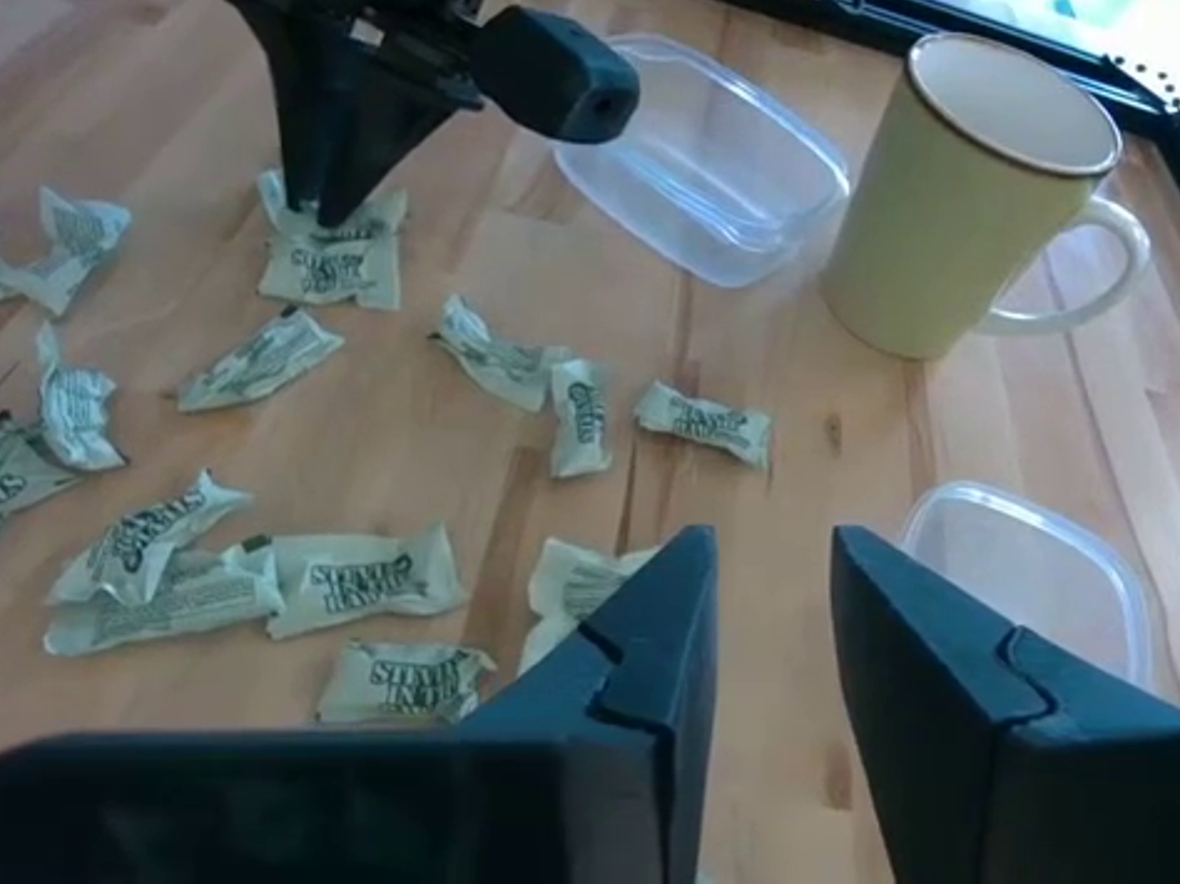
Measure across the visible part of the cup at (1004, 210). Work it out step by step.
Actual size: about 12.4 cm
Edges: (957, 341), (1056, 70)
Size in the image = sqrt((1056 - 957)^2 + (341 - 70)^2) = 289 px
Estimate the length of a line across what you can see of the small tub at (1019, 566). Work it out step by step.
Actual size: about 8.4 cm
Edges: (916, 503), (1146, 627)
Size in the image = sqrt((1146 - 916)^2 + (627 - 503)^2) = 261 px
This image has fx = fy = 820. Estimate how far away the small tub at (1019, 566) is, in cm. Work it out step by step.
Depth = focal length * actual size / size in the image = 820 * 8.4 / 261 = 26.4 cm
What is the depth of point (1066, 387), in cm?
41.1
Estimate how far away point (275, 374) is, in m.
0.29
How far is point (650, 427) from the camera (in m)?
0.32
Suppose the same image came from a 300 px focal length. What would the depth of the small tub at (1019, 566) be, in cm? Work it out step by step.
Depth = focal length * actual size / size in the image = 300 * 8.4 / 261 = 9.7 cm
